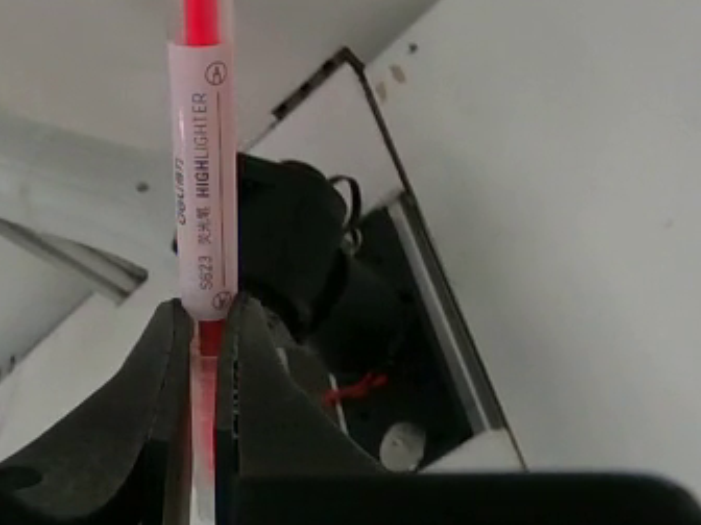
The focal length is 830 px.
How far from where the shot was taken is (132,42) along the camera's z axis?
2.241 feet

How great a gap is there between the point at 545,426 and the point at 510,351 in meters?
0.049

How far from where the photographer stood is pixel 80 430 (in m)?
0.086

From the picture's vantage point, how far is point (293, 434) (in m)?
0.087

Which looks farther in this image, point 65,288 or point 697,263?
point 65,288

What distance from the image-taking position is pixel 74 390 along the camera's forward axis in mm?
763

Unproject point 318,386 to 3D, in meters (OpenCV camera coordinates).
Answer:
(-0.021, 0.077, 0.521)

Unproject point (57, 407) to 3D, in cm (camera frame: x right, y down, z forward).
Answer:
(-28.0, 13.9, 76.8)

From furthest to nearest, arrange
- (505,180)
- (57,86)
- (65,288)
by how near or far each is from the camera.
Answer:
1. (65,288)
2. (57,86)
3. (505,180)

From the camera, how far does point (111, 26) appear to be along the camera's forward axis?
0.668 meters

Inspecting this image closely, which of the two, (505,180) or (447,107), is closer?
(505,180)

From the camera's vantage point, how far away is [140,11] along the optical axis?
66.5cm

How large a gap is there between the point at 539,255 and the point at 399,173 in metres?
0.153

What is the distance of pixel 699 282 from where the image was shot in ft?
1.287

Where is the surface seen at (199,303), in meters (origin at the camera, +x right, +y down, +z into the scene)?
(-0.025, 0.007, 0.133)

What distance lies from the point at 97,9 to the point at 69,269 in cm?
25.7

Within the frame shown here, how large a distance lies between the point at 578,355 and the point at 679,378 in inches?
2.02

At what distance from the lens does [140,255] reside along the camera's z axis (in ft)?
1.416

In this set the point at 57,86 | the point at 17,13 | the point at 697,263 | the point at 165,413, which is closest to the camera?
the point at 165,413

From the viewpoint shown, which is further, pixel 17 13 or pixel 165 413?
pixel 17 13

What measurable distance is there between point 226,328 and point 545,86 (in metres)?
0.446

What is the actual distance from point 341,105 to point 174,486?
2.077 ft

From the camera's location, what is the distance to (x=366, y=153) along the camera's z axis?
2.063 feet
